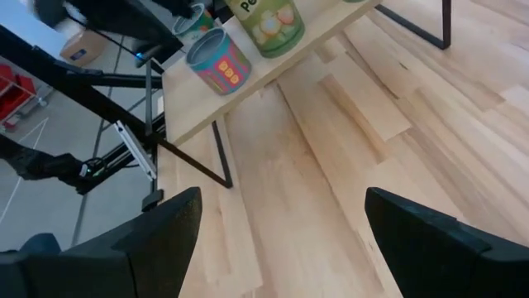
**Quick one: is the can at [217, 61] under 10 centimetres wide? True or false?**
true

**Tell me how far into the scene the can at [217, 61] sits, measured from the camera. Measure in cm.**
approx. 32.0 centimetres

